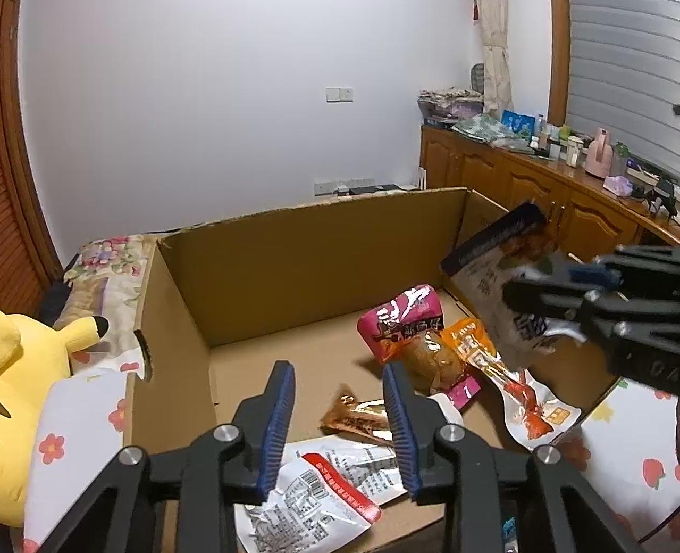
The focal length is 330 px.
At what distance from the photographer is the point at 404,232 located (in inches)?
12.38

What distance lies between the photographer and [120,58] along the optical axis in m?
1.159

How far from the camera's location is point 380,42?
1.623 m

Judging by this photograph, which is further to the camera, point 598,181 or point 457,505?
point 598,181

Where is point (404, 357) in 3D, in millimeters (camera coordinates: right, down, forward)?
(53, 66, 258)

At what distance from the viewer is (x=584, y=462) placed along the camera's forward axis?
0.598 feet

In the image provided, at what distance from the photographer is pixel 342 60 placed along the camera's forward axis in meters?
1.628

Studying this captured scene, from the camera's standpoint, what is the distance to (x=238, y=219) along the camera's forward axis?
0.249 m

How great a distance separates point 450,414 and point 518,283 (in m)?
0.125

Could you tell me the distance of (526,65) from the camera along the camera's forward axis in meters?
1.423

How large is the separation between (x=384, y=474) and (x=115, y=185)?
201.8 centimetres

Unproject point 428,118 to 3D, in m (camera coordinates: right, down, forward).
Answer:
(0.590, -1.061, 1.962)

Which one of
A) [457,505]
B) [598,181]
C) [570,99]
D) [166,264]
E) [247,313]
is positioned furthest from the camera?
[570,99]

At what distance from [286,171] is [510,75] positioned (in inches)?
61.73

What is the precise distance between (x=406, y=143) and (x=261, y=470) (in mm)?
2269

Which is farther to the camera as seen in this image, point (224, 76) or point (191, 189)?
point (191, 189)

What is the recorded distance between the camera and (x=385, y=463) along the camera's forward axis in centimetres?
19.1

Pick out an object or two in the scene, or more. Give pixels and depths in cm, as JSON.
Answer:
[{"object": "white-and-red packet", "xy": [311, 503], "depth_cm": 15.9}, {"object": "wooden cabinet", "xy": [528, 188], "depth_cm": 132.0}, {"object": "open cardboard box", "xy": [317, 252], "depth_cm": 28.9}, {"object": "pink packet", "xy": [404, 316], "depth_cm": 27.1}, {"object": "orange packet", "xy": [476, 348], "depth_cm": 27.3}, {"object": "copper foil packet", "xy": [355, 418], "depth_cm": 22.4}]
